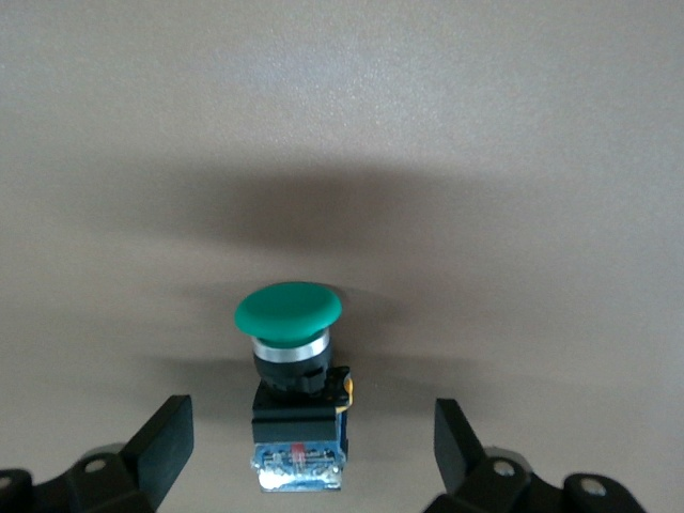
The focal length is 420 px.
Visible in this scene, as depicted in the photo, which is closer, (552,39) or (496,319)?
(552,39)

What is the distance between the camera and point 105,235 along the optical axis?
0.166 m

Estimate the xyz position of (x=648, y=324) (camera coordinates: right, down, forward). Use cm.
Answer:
(12.6, 2.7, 16.9)

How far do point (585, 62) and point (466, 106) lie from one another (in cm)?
4.3

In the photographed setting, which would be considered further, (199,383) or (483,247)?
(199,383)

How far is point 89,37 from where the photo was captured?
0.482ft

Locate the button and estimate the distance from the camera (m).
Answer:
(294,386), 0.150 m

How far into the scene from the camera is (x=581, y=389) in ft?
0.585

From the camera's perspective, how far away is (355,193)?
0.159 metres

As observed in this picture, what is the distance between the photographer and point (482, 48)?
0.473 ft

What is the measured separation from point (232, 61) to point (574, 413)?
0.202m

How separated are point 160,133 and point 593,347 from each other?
19.5cm

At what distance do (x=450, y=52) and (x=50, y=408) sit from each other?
0.228 meters

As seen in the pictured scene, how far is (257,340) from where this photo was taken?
14.9cm

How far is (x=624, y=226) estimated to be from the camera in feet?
0.522

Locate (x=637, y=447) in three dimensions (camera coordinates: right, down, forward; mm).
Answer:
(132, 85, 185)

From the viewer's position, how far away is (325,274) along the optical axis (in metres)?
0.168
